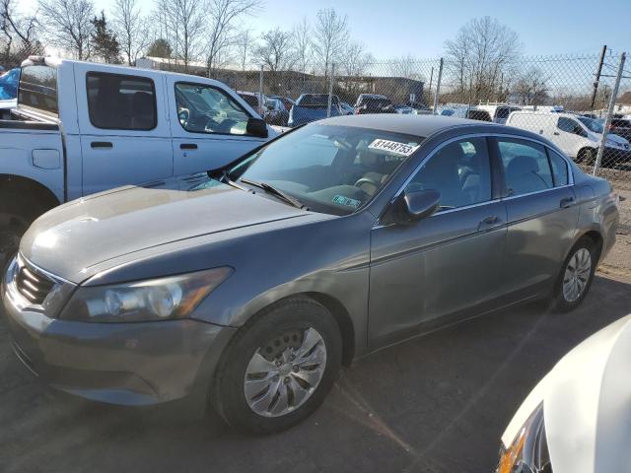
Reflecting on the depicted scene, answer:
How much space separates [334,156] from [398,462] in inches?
76.6

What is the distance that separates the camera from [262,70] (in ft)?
41.4

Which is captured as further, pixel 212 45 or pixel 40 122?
pixel 212 45

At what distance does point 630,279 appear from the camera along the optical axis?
18.6 ft

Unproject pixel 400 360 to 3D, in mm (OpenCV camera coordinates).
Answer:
(588, 853, 3572)

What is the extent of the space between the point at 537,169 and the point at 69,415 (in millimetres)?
3611

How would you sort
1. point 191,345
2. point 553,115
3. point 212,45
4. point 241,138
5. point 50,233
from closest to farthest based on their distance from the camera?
point 191,345, point 50,233, point 241,138, point 553,115, point 212,45

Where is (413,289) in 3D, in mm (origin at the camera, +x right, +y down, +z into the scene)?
(578, 311, 3055)

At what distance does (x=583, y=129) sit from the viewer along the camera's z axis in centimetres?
1622

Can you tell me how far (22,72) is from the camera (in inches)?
211

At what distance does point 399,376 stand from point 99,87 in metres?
3.61

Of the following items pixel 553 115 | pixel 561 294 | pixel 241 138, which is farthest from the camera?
pixel 553 115

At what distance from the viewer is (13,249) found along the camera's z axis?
14.4 feet

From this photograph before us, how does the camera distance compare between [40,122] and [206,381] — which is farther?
[40,122]

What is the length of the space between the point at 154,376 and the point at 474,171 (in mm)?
2447

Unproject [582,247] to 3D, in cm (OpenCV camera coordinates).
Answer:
(229, 10, 445)

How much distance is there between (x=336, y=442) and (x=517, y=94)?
26.1 m

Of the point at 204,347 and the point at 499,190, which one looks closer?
the point at 204,347

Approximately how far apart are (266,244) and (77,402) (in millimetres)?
1209

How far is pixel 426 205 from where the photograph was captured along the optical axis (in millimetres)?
2885

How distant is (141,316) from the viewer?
220 cm

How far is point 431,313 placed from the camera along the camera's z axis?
3.22 m

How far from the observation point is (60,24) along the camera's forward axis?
31.5m
